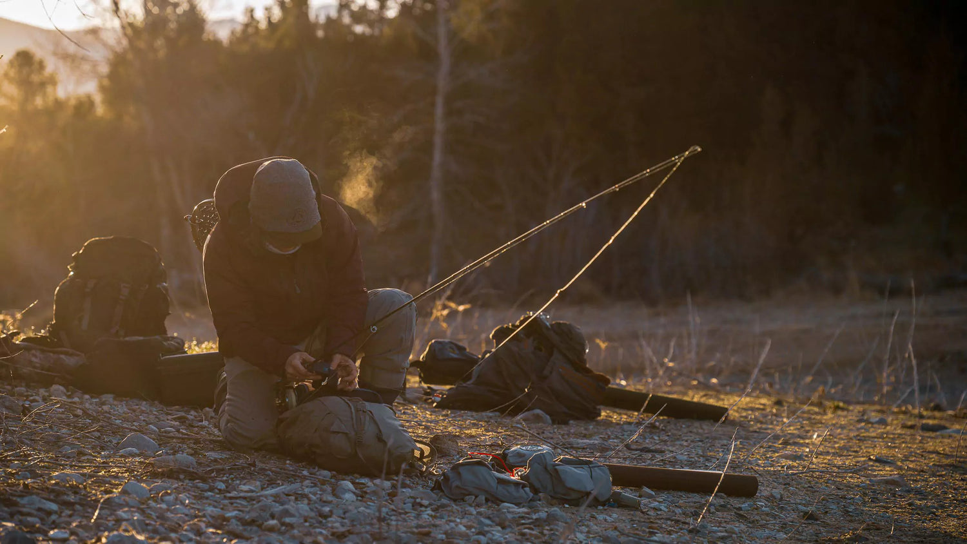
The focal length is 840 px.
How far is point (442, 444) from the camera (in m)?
4.262
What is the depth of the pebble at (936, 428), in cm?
666.8
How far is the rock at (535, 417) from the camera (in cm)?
551.2
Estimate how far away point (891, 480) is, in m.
4.691
